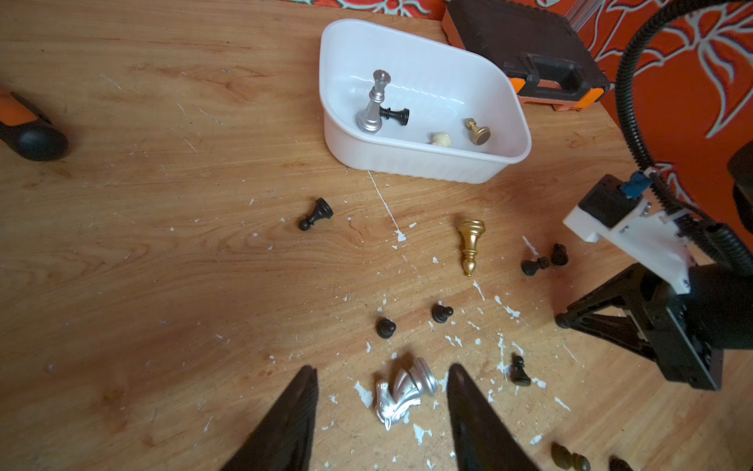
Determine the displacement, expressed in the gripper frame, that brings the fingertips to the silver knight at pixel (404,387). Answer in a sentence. The three-part move needed to put the fingertips on the silver knight at pixel (404,387) is 1.8 centimeters to the right, 11.1 centimeters down and 7.0 centimeters forward.
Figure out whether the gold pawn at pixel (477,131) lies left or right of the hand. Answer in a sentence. In this image, the gold pawn at pixel (477,131) sits on the gripper's right.
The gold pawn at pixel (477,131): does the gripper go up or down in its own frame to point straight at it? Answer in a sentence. To aim directly at the gold pawn at pixel (477,131), the end effector must shift, in its own frame, up.
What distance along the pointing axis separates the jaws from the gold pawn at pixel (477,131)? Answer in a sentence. The approach-axis offset between the TCP and the gold pawn at pixel (477,131) is 31.1 centimeters.
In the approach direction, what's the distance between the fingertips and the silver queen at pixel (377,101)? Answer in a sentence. The forward distance from the fingertips along the tool axis to the silver queen at pixel (377,101) is 25.3 centimeters.
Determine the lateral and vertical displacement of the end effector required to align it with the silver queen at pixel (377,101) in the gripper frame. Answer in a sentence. Relative to where the gripper currently aims, the silver queen at pixel (377,101) lies 0.3 centimeters to the left and 7.3 centimeters up.
